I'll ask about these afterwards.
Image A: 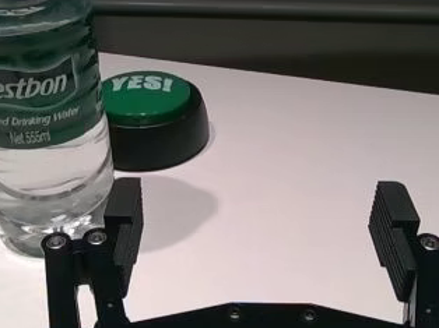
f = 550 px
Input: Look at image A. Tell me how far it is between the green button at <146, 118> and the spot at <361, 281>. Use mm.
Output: 157
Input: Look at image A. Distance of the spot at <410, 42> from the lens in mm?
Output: 824
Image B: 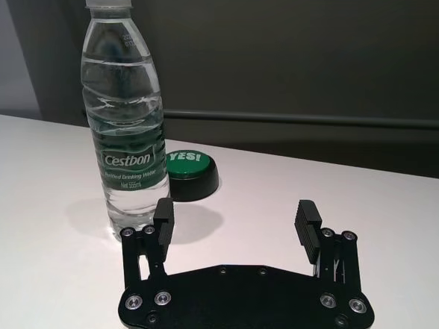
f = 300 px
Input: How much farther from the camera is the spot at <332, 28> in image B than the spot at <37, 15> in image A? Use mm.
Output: 494
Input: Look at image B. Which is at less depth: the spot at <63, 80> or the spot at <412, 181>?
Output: spot at <412, 181>
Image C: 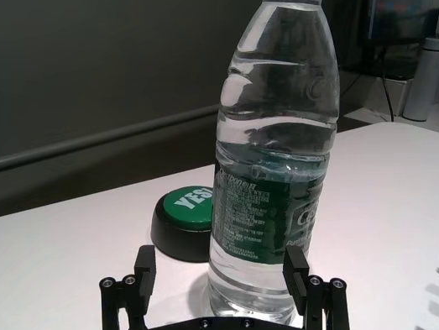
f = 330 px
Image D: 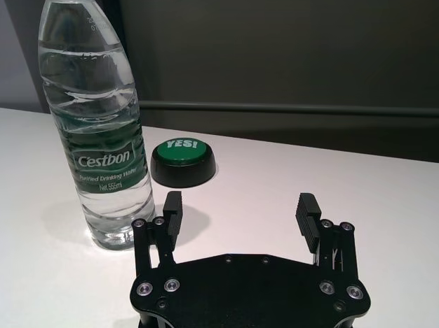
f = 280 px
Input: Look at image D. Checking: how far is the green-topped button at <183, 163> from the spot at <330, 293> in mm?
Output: 254
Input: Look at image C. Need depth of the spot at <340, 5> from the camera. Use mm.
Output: 1096
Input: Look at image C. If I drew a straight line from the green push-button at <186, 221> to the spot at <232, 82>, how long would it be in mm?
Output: 147
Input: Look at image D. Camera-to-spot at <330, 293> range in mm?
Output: 102
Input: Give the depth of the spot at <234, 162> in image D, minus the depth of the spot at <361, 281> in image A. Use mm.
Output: 131
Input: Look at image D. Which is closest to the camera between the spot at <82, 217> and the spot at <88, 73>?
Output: spot at <88, 73>
